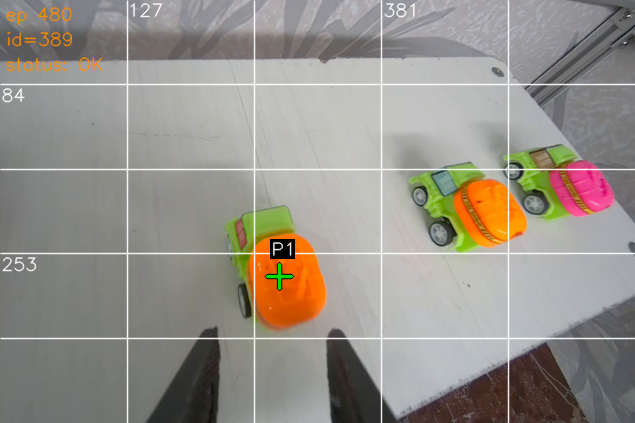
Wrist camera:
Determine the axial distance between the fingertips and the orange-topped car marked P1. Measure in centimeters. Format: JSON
{"result_cm": 1.6}

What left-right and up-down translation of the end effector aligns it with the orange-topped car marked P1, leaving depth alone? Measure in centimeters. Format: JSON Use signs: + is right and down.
{"right_cm": 0.2, "down_cm": -1.3}

